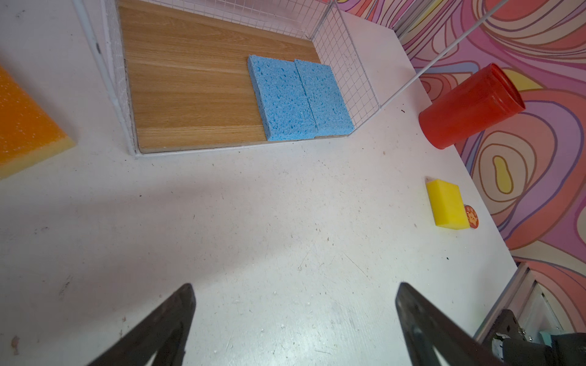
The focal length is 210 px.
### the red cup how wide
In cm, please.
10.3

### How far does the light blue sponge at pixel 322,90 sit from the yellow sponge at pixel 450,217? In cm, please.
31.9

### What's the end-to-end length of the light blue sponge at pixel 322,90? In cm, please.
12.5

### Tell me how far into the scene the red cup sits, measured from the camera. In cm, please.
40.1

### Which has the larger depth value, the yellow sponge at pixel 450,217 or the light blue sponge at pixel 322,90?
yellow sponge

